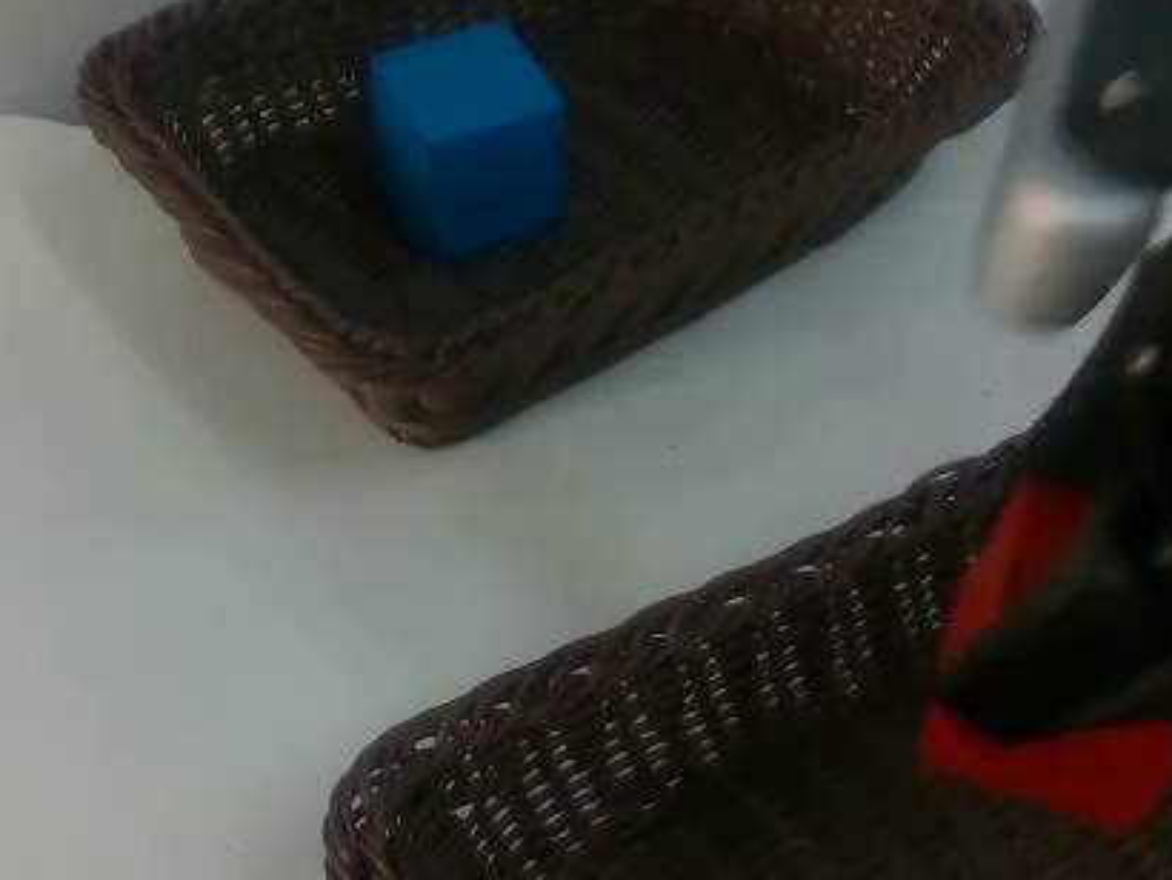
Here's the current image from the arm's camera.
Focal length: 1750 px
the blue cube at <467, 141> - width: 6.7 cm
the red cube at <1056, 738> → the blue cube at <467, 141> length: 28.4 cm
